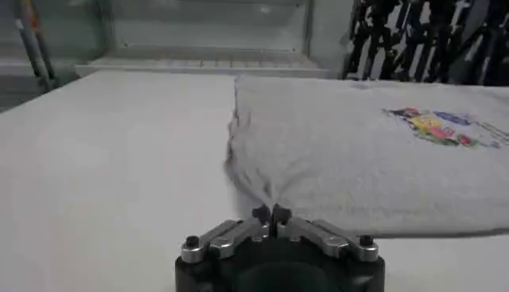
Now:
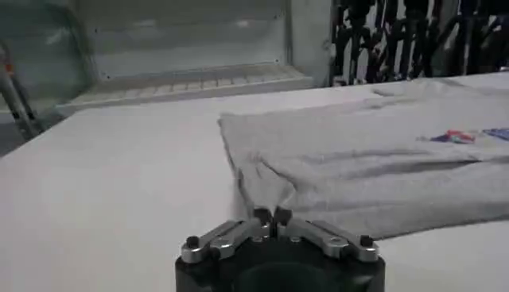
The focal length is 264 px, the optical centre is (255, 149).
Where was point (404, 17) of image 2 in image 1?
[428, 21]
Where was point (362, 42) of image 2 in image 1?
[381, 41]
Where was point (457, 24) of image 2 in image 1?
[481, 35]
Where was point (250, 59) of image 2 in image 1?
[267, 44]
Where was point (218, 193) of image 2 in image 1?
[220, 159]
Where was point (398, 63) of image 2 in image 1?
[415, 67]
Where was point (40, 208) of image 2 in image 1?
[59, 151]
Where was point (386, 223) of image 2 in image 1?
[366, 201]
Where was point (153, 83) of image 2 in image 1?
[170, 57]
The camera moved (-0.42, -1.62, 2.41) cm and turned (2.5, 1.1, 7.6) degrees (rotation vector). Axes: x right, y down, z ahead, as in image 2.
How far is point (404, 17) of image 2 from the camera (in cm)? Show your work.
In image 1: (428, 21)
Lens distortion: small
Corrected for the turn = (428, 21) rotated by (-2.5, -1.1, -7.6) degrees = (400, 16)
Shift in x = 400 − 404 = -4 px, too small to triangulate
Depth by eye ≈ 114.5 cm
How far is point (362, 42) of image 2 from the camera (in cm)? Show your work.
In image 1: (381, 41)
Lens distortion: small
Corrected for the turn = (381, 41) rotated by (-2.5, -1.1, -7.6) degrees = (358, 40)
Shift in x = 358 − 362 = -4 px, too small to triangulate
Depth by eye ≈ 107.7 cm
